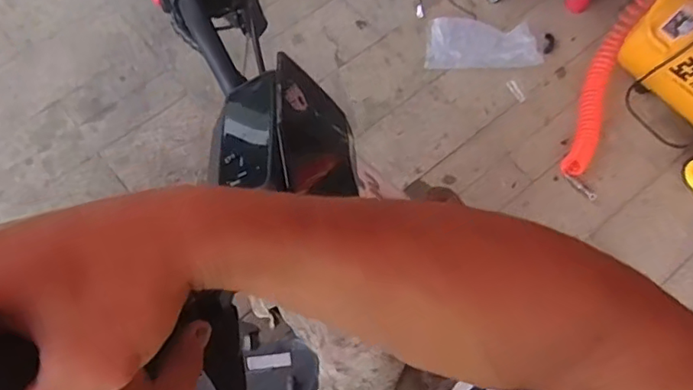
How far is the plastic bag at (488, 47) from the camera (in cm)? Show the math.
Edges: (427, 43), (552, 43)
Real span ≈ 34.6 cm
Span in pixels = 552 − 427 = 125 px
Focal length ≈ 570 px
Distance = focal length × real span / span in pixels = 570 × 34.6 / 125 = 157.8 cm
